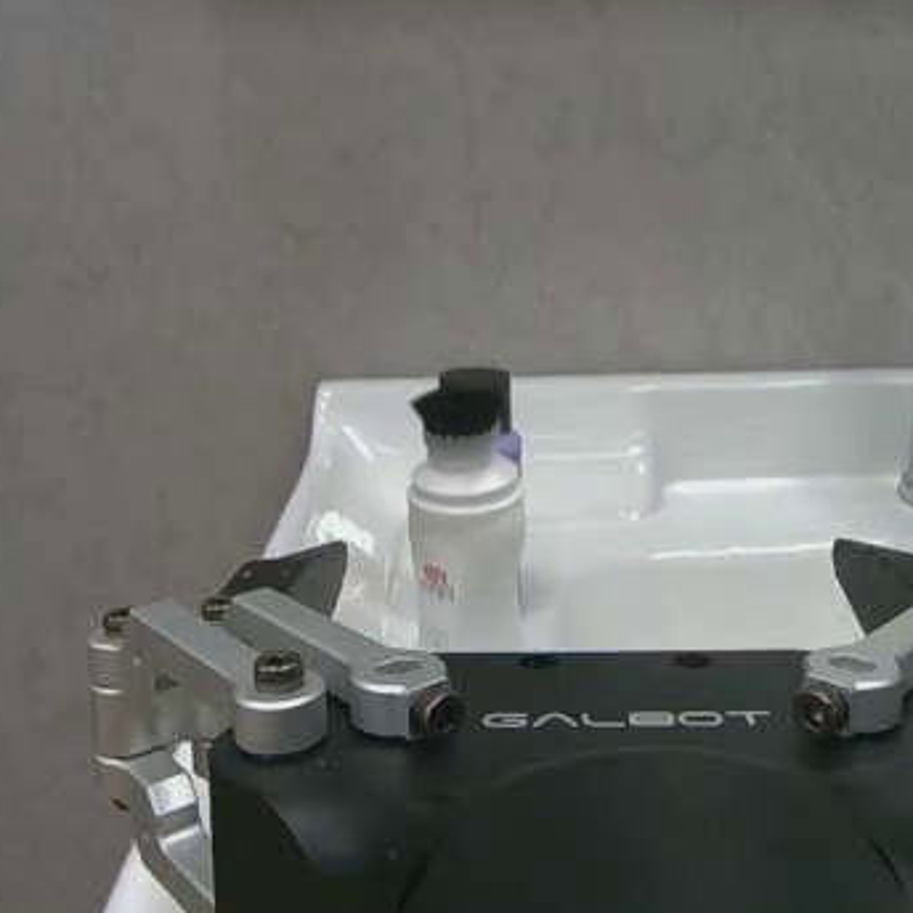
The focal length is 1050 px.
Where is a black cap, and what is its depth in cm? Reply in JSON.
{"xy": [455, 415], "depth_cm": 35.5}
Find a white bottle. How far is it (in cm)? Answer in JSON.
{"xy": [465, 492], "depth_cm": 35.2}
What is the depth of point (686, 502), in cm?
66.5
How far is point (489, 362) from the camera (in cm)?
70.1
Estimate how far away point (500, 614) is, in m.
0.373
